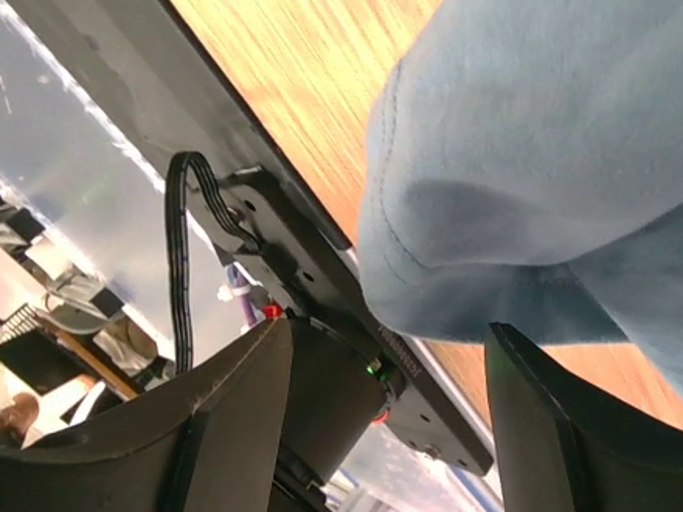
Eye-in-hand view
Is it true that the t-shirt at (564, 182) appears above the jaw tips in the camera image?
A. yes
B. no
A. yes
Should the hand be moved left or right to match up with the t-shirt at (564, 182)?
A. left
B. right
B. right
